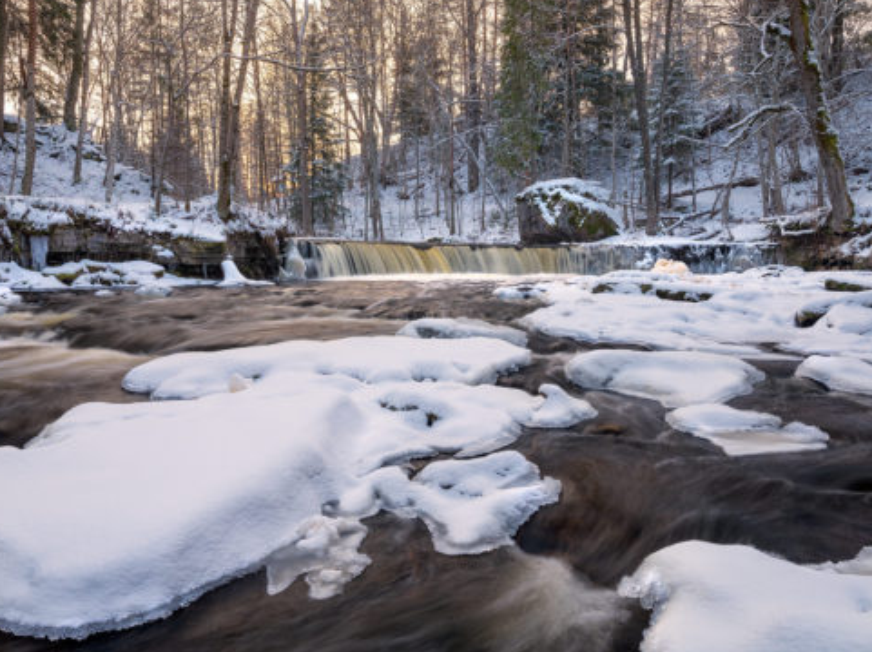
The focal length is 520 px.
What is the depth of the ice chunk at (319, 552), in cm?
178.3
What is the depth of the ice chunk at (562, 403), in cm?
302.6
